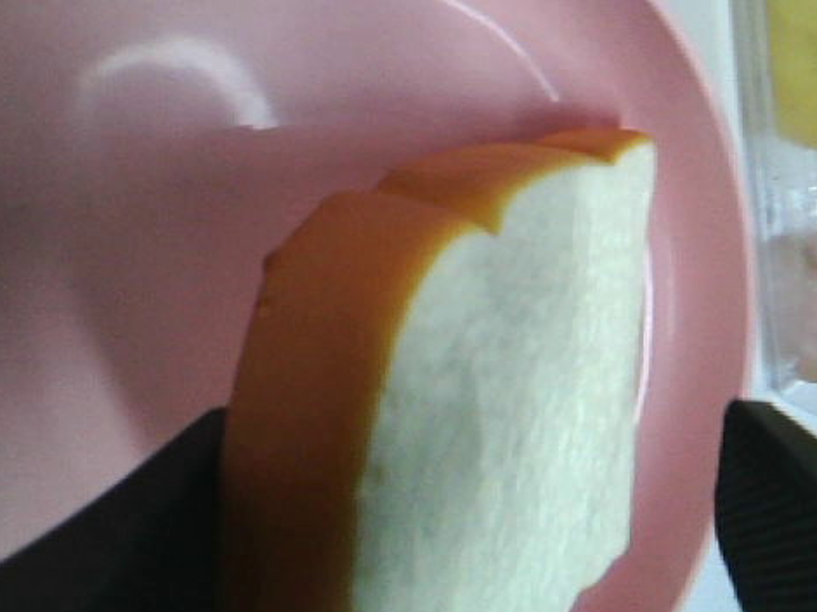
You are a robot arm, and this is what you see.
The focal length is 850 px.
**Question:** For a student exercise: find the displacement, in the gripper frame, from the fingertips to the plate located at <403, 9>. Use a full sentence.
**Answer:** The end effector reaches the plate located at <403, 9> with its fingertips after moving 0.6in to the left, 2.1in up and 3.0in forward.

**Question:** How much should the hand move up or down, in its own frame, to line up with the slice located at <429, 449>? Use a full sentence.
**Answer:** Looking through the wrist camera, the vertical separation between the gripper's forward line and the slice located at <429, 449> is 0.6in up.

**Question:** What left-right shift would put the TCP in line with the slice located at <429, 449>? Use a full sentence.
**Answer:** To line the gripper up with the slice located at <429, 449>, it needs to move 0.3in to the left.

